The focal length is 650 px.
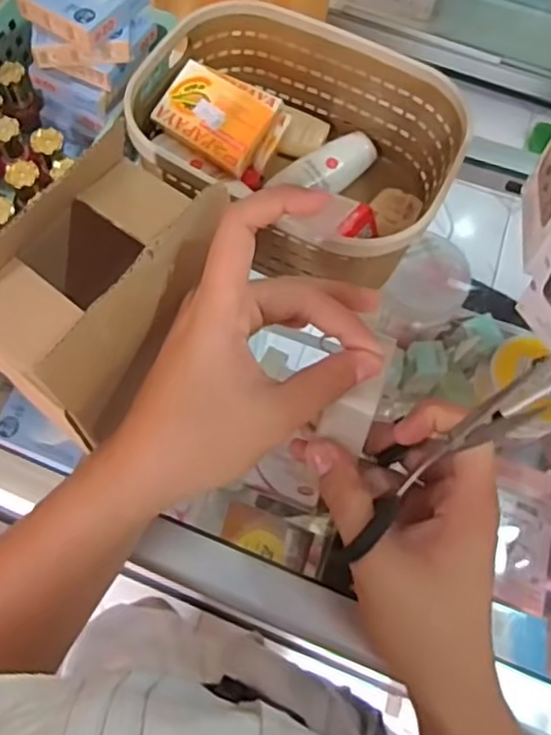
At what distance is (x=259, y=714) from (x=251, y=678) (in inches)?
5.95

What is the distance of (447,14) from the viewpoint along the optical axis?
1.692 m

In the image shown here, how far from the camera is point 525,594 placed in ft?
1.954

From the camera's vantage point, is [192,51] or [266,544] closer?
[192,51]

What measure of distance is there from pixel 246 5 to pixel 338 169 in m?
0.139

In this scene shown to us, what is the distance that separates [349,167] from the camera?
485mm

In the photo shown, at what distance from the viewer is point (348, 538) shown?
0.335m

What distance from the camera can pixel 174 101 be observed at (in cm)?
41.6

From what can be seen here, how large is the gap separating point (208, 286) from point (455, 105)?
0.238 meters

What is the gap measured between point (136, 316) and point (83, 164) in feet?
0.274

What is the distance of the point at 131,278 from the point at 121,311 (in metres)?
0.017

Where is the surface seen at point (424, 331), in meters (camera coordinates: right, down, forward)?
(0.139, -0.040, 0.627)

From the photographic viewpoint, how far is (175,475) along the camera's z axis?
0.299 metres

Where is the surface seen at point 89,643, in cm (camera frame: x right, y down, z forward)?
(-14.9, 20.9, 54.9)

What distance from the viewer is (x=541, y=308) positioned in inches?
14.24

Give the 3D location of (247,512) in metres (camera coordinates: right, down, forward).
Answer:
(-0.028, 0.122, 0.613)

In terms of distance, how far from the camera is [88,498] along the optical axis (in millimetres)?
306

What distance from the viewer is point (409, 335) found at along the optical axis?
0.623 meters

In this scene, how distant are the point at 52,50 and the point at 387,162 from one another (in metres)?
0.265
